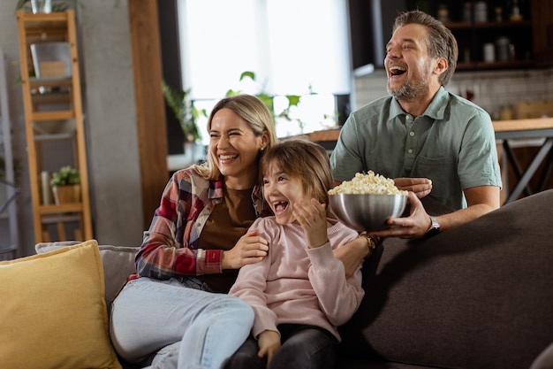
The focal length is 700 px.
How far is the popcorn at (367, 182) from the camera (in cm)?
174.2
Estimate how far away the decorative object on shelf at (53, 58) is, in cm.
476.2
